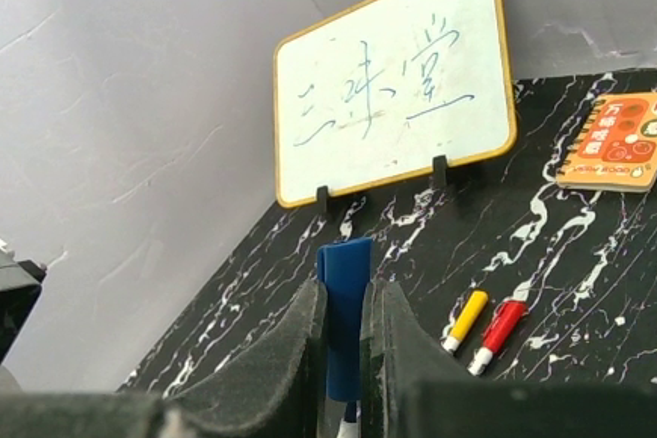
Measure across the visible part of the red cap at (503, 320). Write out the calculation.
Real span ~ 4.0 cm
Endpoints: (486, 346), (517, 301)
Span in the image = sqrt((517 - 486)**2 + (346 - 301)**2) = 55 px
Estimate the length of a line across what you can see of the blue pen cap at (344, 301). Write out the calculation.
Real span ~ 3.9 cm
Endpoints: (344, 242), (344, 400)
Span in the image = 400 - 242 = 158 px
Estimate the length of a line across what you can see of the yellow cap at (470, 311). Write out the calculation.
Real span ~ 4.1 cm
Endpoints: (454, 338), (483, 292)
Span in the image = sqrt((483 - 454)**2 + (338 - 292)**2) = 54 px
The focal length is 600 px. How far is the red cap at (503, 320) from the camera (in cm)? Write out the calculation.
Distance from the camera = focal length * real span / span in the image = 600 * 4.0 / 55 = 43.6 cm
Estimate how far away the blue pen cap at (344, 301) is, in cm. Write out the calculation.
Distance from the camera = focal length * real span / span in the image = 600 * 3.9 / 158 = 14.8 cm
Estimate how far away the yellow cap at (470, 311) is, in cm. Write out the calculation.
Distance from the camera = focal length * real span / span in the image = 600 * 4.1 / 54 = 45.6 cm
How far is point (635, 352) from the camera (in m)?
0.361
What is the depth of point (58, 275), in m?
0.654
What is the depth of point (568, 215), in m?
0.469
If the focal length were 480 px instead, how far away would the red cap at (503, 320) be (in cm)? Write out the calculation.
Distance from the camera = focal length * real span / span in the image = 480 * 4.0 / 55 = 34.9 cm
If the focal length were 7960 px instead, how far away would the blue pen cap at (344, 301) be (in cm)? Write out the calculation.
Distance from the camera = focal length * real span / span in the image = 7960 * 3.9 / 158 = 196.5 cm
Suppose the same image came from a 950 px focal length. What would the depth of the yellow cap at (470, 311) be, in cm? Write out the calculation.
Distance from the camera = focal length * real span / span in the image = 950 * 4.1 / 54 = 72.1 cm
